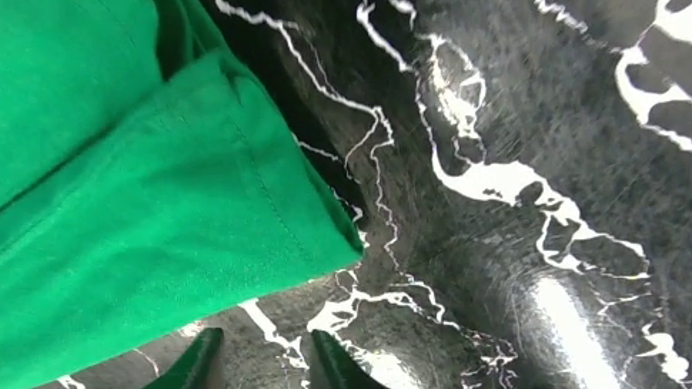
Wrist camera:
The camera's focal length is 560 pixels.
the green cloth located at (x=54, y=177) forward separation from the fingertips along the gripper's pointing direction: 0.063 m
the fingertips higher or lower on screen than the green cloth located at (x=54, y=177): lower
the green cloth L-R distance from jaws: 0.070 m left
